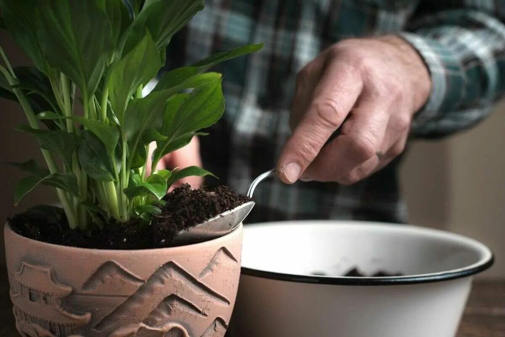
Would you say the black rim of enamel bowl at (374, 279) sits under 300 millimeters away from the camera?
no
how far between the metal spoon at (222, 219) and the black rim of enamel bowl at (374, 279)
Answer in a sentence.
A straight line from the metal spoon at (222, 219) to the black rim of enamel bowl at (374, 279) would be 132 millimeters long.
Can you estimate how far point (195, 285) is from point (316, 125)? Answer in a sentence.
Taking depth into account, point (316, 125) and point (195, 285) are 193 millimeters apart.
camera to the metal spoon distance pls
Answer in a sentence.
Along the camera's viewing axis, the metal spoon is 568 millimeters out.
